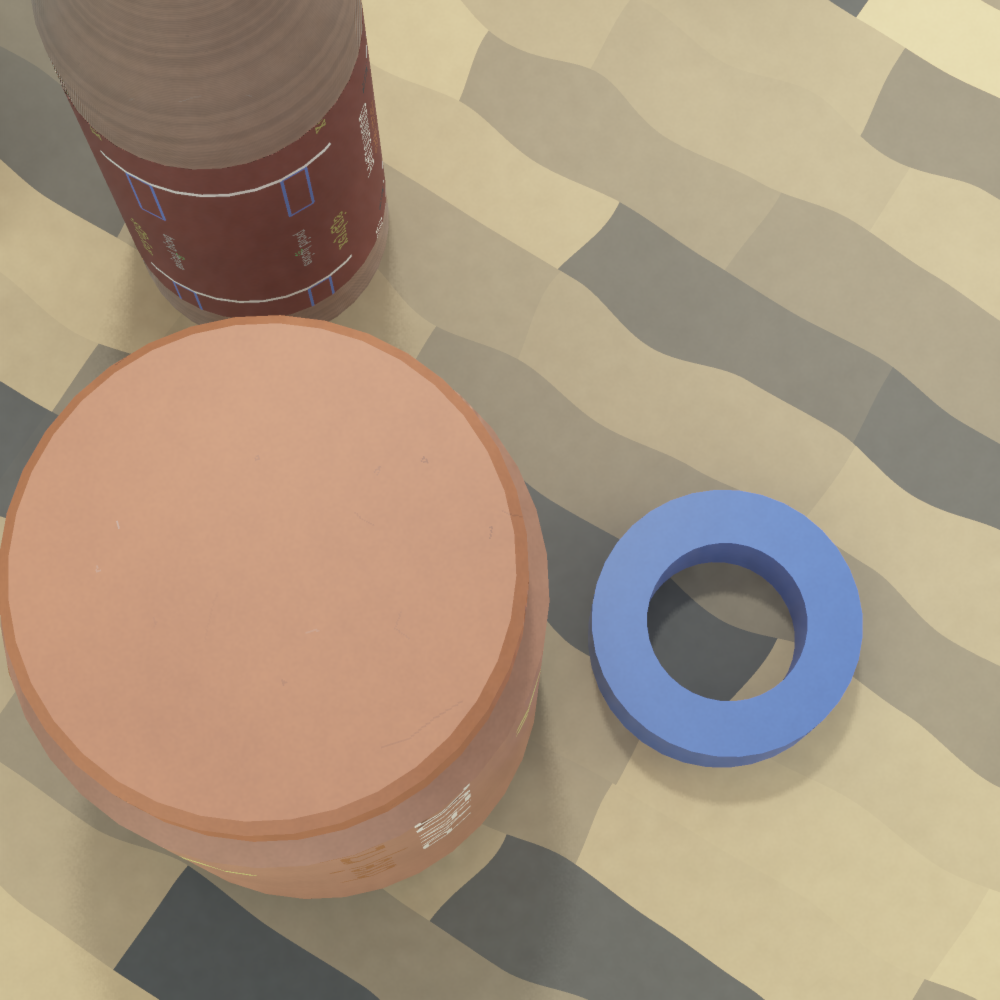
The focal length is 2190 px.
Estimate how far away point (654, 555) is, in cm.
43.8
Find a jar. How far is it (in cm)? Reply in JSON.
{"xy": [278, 604], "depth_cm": 33.6}
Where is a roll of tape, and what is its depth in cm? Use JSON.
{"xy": [760, 550], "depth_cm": 43.8}
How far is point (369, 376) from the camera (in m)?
0.345
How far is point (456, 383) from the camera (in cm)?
46.6
